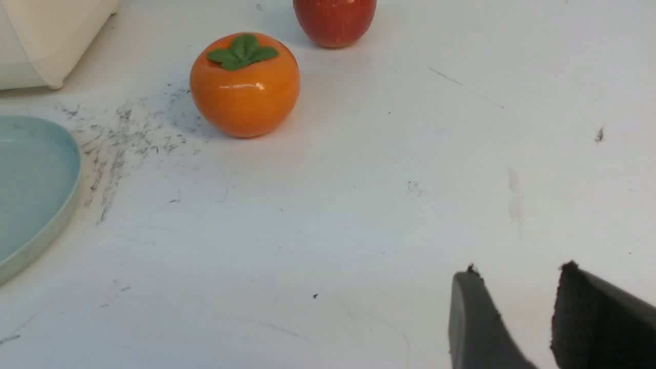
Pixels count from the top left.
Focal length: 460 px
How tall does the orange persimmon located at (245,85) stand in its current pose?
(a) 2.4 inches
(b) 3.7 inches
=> a
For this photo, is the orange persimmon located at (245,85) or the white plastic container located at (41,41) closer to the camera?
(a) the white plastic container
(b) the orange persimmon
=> b
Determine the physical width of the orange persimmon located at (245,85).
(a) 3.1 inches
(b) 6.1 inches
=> a
